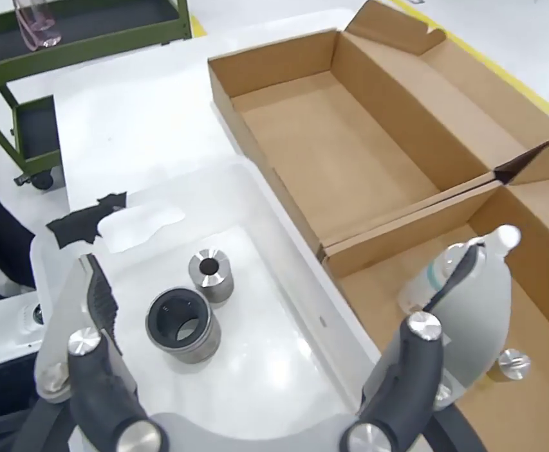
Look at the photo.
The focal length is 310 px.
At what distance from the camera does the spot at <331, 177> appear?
It's about 39.6 centimetres away.

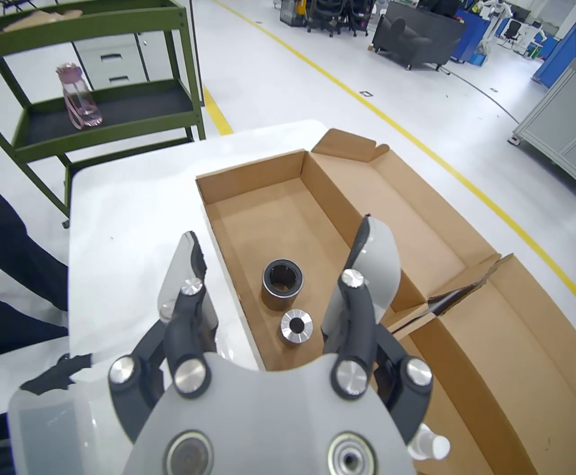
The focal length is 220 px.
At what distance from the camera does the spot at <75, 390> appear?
It's about 24.3 centimetres away.

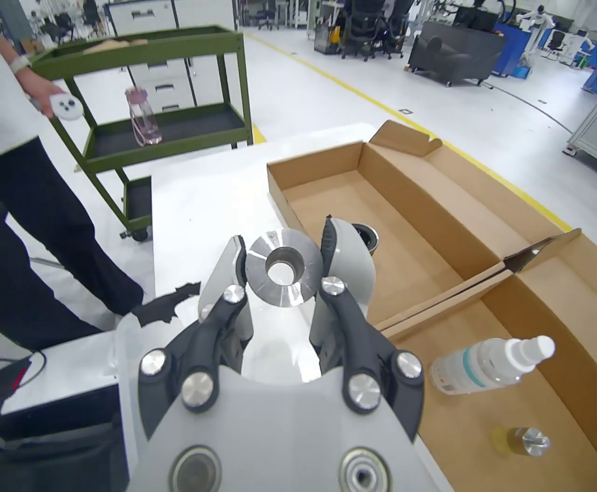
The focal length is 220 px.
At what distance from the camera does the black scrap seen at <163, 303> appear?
It's about 21.5 centimetres away.

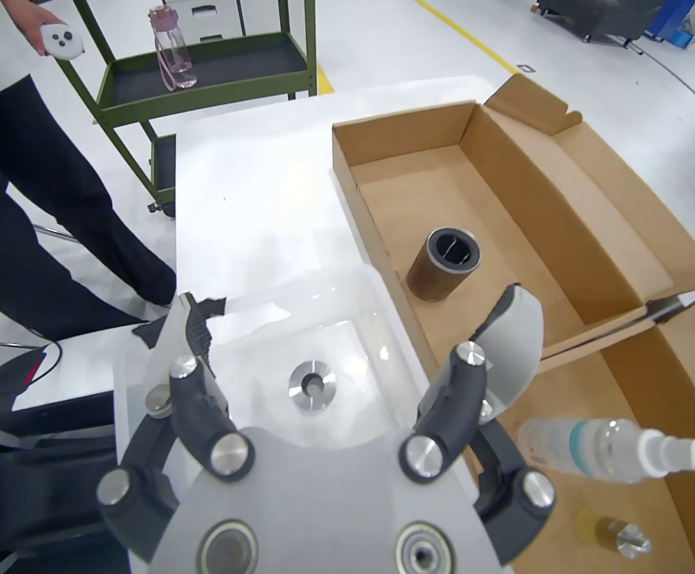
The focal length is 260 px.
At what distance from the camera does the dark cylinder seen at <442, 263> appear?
It's about 22.4 centimetres away.

